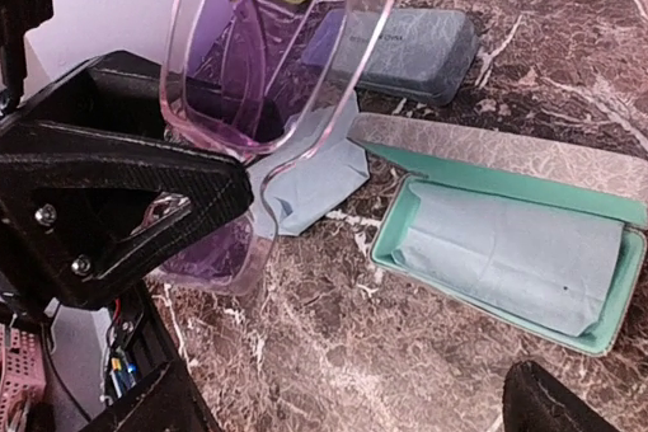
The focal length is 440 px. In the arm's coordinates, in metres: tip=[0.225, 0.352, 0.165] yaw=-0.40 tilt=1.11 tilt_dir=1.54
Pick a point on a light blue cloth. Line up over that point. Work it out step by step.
Light blue cloth: at (536, 262)
Going straight down, the gripper lands at: (518, 388)
Gap right in the image: about 0.021 m
Gap up in the image: about 0.066 m
Image right, in the arm's axes = (cos(yaw), sin(yaw)) = (cos(-0.40), sin(-0.40)) = (0.921, -0.389)
Image up, in the arm's axes = (-sin(yaw), cos(yaw)) = (0.389, 0.921)
Move = gap right * image right + gap up * image up = 0.021 * (0.921, -0.389) + 0.066 * (0.389, 0.921) = (0.045, 0.053) m
Target = tip + move = (0.225, 0.352) + (0.045, 0.053) = (0.270, 0.405) m
Distance to move = sqrt(0.045^2 + 0.053^2) = 0.070 m
Already lined up (within 0.02 m)? 0.070 >= 0.02, so no
